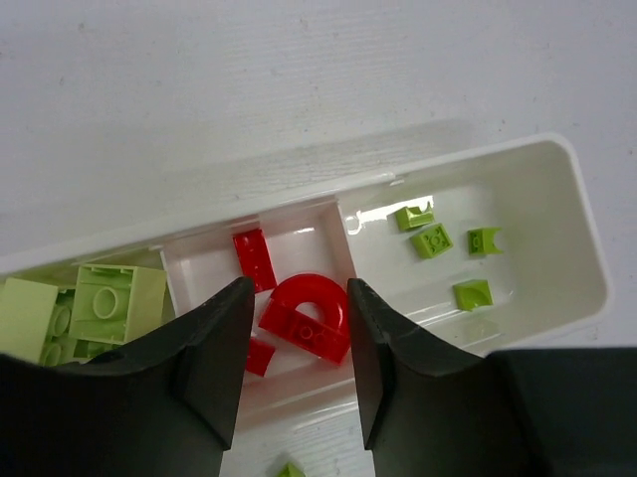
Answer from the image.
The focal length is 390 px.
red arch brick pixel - x=309, y=316
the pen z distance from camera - can't see any pen
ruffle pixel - not visible
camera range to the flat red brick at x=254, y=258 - 0.205 meters
